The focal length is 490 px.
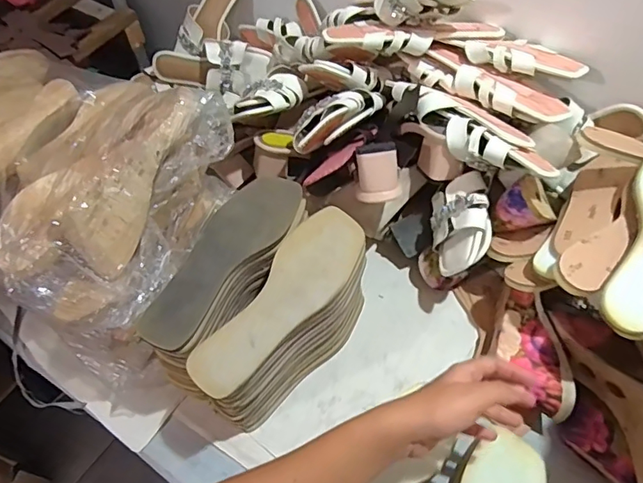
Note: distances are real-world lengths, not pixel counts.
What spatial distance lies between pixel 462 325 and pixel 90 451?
115.2 cm

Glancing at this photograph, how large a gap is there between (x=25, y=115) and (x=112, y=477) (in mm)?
1150

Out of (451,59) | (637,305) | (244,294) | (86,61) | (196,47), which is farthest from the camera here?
(86,61)

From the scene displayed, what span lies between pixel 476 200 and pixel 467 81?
165 millimetres

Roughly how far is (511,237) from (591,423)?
22.6 centimetres

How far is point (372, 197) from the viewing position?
0.590 meters

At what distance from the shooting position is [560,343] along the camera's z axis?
57.8 cm

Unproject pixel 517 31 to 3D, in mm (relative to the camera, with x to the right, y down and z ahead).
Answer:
(273, -293, 692)

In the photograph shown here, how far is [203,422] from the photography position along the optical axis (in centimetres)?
60.8

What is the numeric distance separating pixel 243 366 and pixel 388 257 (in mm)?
332

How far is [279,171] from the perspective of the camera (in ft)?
2.428

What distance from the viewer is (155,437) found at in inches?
23.59

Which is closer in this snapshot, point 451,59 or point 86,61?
point 451,59

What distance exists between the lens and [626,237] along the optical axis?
0.527 m

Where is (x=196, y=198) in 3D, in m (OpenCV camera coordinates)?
(-0.155, -0.054, 0.605)

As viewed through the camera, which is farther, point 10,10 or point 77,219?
point 10,10

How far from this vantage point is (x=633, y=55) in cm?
61.7

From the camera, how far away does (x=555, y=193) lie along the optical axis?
2.378 feet

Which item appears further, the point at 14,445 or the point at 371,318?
the point at 14,445

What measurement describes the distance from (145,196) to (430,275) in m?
0.381

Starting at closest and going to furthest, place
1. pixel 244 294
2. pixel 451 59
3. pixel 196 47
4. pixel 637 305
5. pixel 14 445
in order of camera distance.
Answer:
1. pixel 637 305
2. pixel 244 294
3. pixel 451 59
4. pixel 196 47
5. pixel 14 445

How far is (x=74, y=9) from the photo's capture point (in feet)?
3.683

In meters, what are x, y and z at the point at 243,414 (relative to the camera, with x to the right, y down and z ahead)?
(-0.087, 0.191, 0.541)
